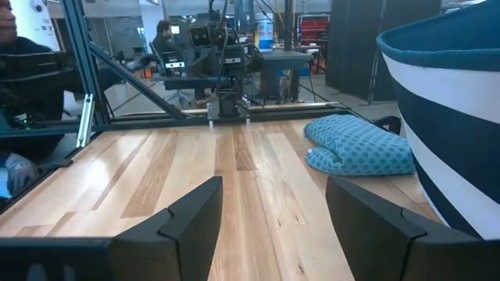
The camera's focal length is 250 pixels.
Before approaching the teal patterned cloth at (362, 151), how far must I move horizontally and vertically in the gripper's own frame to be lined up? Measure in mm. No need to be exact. right: 180 millimetres, then down: 111 millimetres
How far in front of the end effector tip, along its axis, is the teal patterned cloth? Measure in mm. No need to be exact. about 306 millimetres
